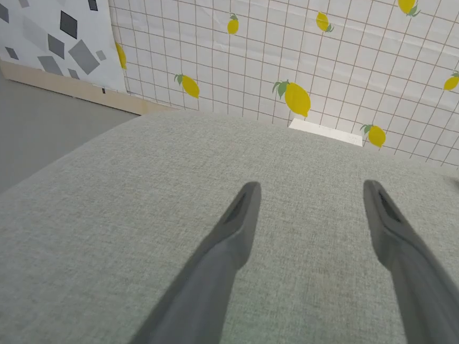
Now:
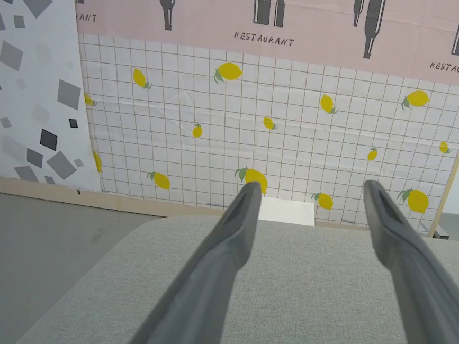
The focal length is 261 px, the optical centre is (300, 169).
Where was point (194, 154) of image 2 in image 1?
[227, 57]
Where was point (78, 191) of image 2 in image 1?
[102, 89]
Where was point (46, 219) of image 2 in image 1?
[70, 116]
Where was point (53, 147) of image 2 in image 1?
[74, 35]
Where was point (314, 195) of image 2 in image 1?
[364, 126]
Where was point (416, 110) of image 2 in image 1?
out of view
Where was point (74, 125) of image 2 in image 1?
[94, 7]
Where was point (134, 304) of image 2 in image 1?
[86, 220]
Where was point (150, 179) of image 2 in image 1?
[177, 83]
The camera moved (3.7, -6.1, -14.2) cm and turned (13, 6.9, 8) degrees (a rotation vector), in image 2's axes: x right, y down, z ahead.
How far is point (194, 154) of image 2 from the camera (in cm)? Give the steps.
Same point in image 1: (227, 57)
Lens distortion: small
With the camera's turn undone = (227, 57) rotated by (-13, -6.9, -8) degrees = (187, 131)
Shift in y = 131 - 154 = -23 px
Pixels from centre = 131 - 169 = -38 px
Depth = (focal length * move down - pixels from centre * move ahead) / shift = (261 * (-6.1) - (-38) * (-14.2)) / (-23) = (-1592.1 - 539.6) / (-23) = -2131.7 / (-23) = 92.7 cm
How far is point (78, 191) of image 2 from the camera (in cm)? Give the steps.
Same point in image 1: (102, 89)
Lens distortion: too large to triangulate
Depth ~ 97.6 cm
